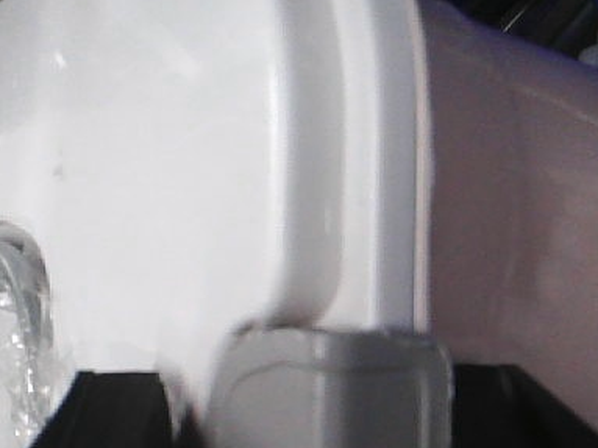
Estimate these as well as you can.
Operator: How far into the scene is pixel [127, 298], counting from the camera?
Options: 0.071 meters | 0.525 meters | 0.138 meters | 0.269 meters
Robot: 0.138 meters
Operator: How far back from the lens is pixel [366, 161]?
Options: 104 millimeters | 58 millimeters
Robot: 104 millimeters
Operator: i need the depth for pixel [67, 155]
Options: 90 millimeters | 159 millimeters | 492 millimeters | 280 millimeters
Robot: 159 millimeters
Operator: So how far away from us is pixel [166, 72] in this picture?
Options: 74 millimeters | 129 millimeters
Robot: 129 millimeters
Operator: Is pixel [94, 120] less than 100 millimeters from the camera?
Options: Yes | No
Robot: No
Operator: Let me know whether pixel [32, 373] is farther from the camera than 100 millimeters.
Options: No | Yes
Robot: Yes
